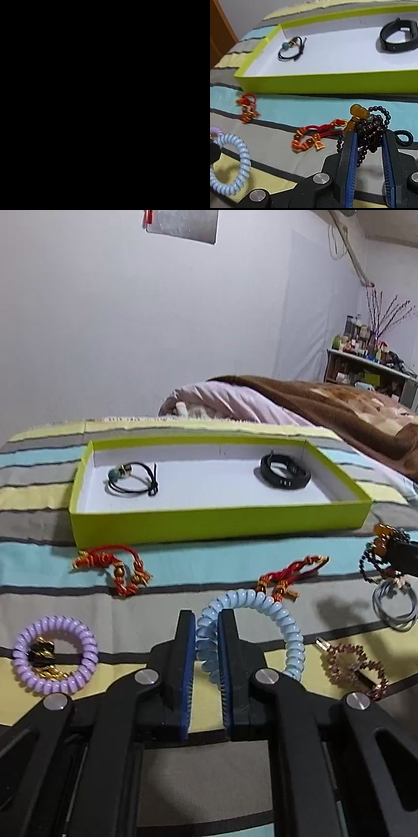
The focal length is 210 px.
viewer distance to the spot at (330, 142) ... 7.7 inches
extra camera distance the spot at (235, 96) compared to the spot at (318, 116) ... 3.7 inches
farther one between the spot at (356, 203) and the lime-green tray at (342, 80) ... the lime-green tray at (342, 80)
